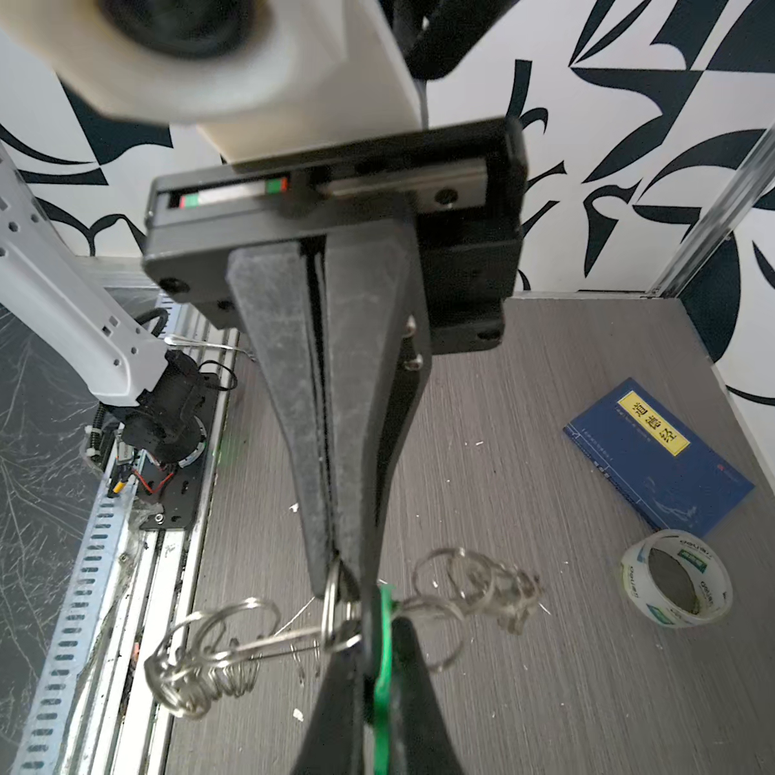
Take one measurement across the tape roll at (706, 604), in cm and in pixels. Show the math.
Real size ≈ 10.1 cm
Edges: (636, 605), (718, 558)
Apparent size = √((718 − 636)² + (605 − 558)²) = 95 px
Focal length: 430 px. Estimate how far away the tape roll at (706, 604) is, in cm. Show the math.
Distance = focal length × real size / apparent size = 430 × 10.1 / 95 = 45.7 cm
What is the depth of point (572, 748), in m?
0.409
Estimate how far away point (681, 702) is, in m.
0.432
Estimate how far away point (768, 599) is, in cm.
48.7
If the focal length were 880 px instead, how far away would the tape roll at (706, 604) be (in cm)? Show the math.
Distance = focal length × real size / apparent size = 880 × 10.1 / 95 = 93.6 cm
